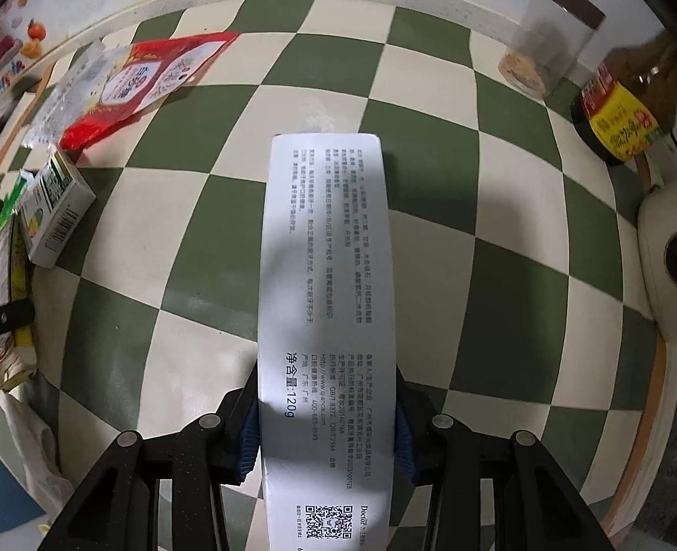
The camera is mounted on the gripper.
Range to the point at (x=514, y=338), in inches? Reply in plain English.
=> The range from the camera to the point at (x=514, y=338) is 5.2 in.
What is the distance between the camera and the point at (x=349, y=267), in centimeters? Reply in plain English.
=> The distance between the lens and the point at (x=349, y=267) is 9.9 cm.
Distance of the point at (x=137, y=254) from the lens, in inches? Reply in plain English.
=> From the lens, the point at (x=137, y=254) is about 5.0 in away.
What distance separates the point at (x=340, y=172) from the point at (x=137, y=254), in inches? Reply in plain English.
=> The Euclidean distance from the point at (x=340, y=172) to the point at (x=137, y=254) measures 4.4 in.
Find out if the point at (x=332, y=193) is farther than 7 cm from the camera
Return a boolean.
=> True
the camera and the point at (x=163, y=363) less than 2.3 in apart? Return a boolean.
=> False
